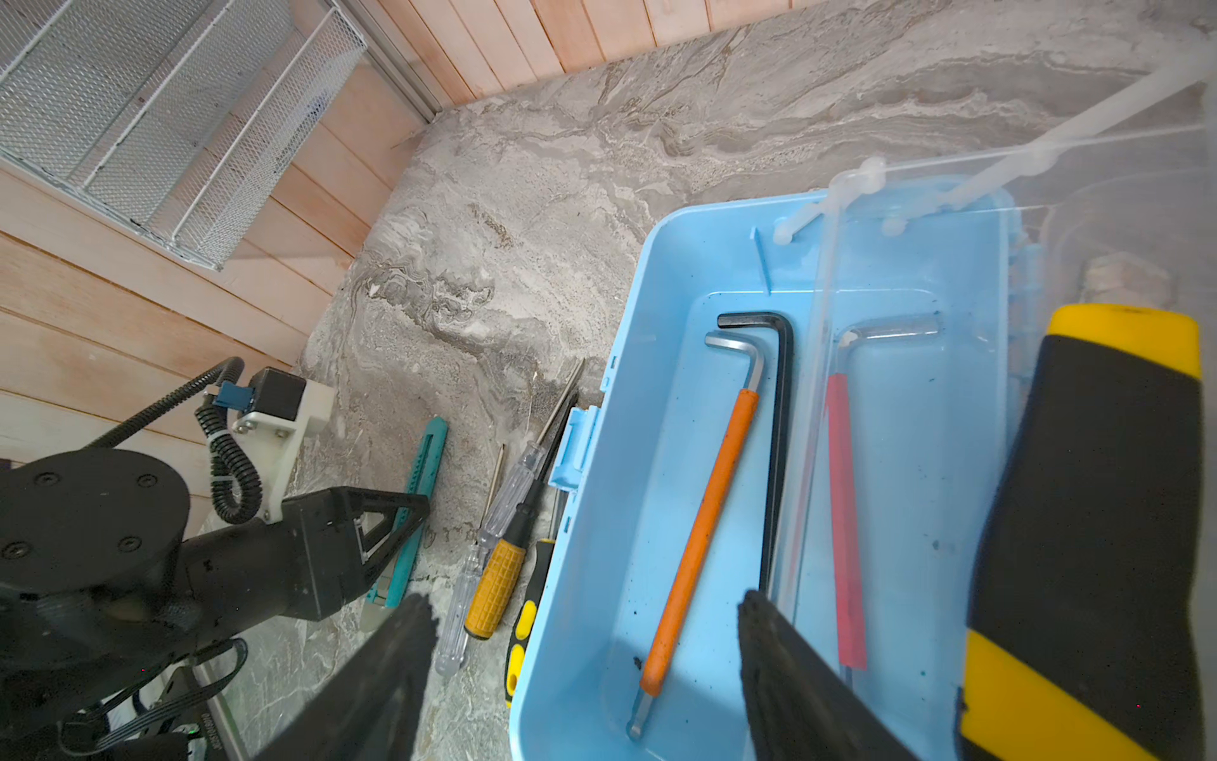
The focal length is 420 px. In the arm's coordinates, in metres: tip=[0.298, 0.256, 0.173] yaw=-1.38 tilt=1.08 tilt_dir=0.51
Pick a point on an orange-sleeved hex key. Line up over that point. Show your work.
Orange-sleeved hex key: pixel (704, 514)
Where the gripper would land: (732, 626)
Gap right in the image ≈ -0.004 m
Gap up in the image ≈ 0.050 m
Image right, in the arm's axes = (cos(yaw), sin(yaw)) = (cos(-1.38), sin(-1.38)) = (0.190, -0.982)
Image up, in the arm's axes = (-sin(yaw), cos(yaw)) = (0.982, 0.190)
Move = gap right × image right + gap up × image up = -0.004 × (0.190, -0.982) + 0.050 × (0.982, 0.190) = (0.048, 0.013) m
New position = tip + move = (0.298, 0.256) + (0.048, 0.013) = (0.346, 0.269) m
Distance to move = √(0.048² + 0.013²) = 0.050 m
Lined up before the move (within 0.02 m)? 0.050 ≥ 0.02, so no
